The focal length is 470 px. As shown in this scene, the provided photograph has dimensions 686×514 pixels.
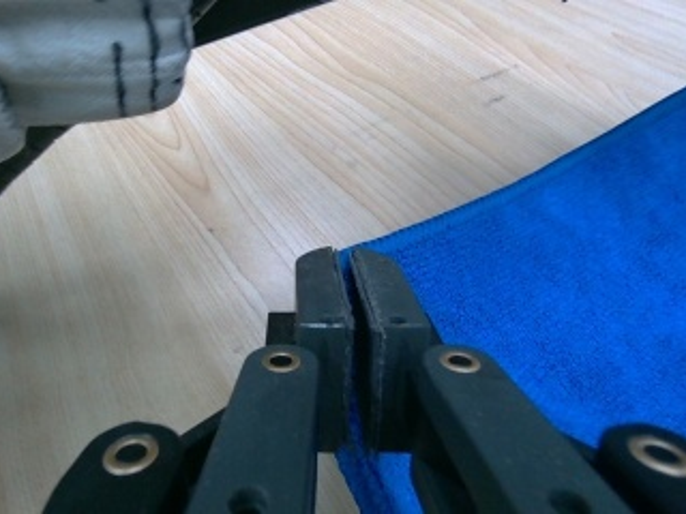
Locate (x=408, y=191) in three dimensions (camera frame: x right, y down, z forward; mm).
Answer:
(31, -32, 232)

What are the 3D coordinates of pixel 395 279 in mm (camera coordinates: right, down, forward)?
(10, 4, 93)

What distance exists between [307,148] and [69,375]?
0.519ft

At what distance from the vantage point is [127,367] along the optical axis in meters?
0.172

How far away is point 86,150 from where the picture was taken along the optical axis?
0.827ft

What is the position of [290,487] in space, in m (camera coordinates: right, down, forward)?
(-0.005, 0.024, 0.047)

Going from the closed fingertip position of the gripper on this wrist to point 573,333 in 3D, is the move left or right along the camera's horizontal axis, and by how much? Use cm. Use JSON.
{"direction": "right", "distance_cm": 8.4}

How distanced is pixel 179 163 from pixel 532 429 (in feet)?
0.751

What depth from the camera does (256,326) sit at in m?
0.184

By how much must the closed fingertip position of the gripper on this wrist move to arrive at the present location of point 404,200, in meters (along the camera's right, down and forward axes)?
(0.030, -0.034, 0.116)

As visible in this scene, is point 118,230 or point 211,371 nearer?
point 211,371

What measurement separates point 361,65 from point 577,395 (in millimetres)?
232

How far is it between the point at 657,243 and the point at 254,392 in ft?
0.637

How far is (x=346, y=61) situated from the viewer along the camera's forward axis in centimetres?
30.9

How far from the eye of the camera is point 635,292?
7.36 inches

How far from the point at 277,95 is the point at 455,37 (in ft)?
0.442

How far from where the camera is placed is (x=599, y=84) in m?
0.289

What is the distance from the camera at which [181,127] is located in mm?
265

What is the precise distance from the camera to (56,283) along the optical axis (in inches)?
7.70

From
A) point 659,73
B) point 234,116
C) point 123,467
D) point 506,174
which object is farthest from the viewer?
point 659,73

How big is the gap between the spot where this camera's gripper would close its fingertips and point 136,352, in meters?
0.107

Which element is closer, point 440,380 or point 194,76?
point 440,380

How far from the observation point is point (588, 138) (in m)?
0.258

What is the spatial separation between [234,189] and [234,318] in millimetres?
76

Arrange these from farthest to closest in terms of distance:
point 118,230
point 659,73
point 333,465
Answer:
point 659,73, point 118,230, point 333,465

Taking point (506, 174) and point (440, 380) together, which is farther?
point (506, 174)

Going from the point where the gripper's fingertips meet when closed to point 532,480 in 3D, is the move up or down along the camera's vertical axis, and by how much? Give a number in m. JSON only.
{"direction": "down", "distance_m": 0.017}
